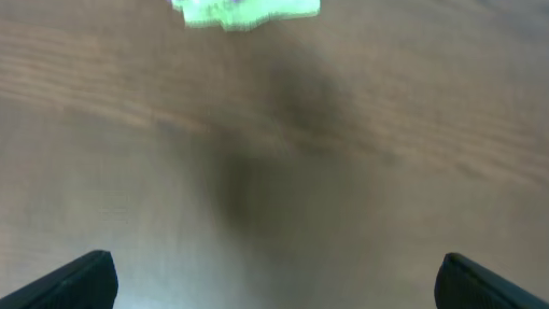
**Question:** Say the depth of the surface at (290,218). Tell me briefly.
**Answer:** Depth: 31.4 centimetres.

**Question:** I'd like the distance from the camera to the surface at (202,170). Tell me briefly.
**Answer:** Roughly 31.3 centimetres.

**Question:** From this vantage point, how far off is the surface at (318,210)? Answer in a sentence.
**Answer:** It's about 32.1 centimetres away.

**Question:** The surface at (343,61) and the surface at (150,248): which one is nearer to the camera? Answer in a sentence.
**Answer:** The closer one is the surface at (150,248).

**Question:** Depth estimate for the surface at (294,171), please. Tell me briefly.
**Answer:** Roughly 32.8 centimetres from the viewpoint.

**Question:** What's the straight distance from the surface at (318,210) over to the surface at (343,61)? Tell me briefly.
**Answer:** Approximately 16.5 centimetres.

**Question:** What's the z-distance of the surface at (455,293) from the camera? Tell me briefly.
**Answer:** Somewhere near 8.7 centimetres.

